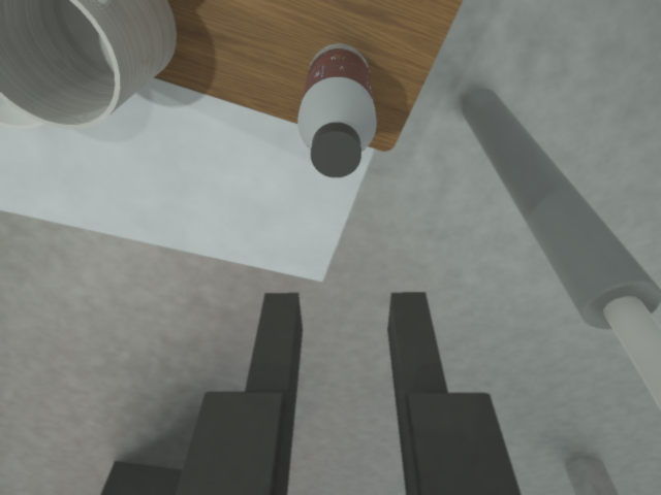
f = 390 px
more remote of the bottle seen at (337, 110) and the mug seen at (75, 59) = the mug
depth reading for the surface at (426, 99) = 99.9 cm
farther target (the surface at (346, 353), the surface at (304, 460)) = the surface at (304, 460)
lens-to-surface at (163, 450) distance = 240.8 cm
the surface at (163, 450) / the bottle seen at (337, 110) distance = 273.7 cm
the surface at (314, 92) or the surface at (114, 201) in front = the surface at (314, 92)
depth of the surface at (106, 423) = 219.8 cm
